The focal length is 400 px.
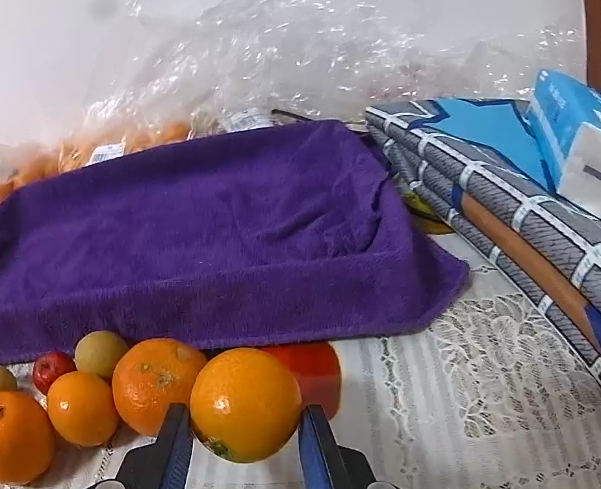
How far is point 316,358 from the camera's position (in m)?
0.171

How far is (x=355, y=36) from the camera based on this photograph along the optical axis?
1.312 feet

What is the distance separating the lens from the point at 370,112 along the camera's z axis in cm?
29.7

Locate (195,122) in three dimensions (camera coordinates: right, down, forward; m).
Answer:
(-0.104, -0.130, 0.395)

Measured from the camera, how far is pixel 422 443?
131 mm

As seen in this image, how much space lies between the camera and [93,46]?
413 millimetres

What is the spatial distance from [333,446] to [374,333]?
8.9cm

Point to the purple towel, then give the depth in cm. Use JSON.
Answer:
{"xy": [186, 243], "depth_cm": 25.6}

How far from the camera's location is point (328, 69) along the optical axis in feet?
1.339

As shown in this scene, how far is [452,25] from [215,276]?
445 millimetres

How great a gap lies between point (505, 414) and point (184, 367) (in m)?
0.130

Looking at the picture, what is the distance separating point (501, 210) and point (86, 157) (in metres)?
0.413

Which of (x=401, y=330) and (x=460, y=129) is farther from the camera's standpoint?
(x=460, y=129)

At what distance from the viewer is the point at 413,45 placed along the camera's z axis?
1.284 feet

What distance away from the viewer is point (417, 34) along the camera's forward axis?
39.9 cm

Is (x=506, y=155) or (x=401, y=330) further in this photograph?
(x=506, y=155)

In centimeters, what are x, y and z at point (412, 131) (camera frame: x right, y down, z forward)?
(7.5, -7.6, 25.3)
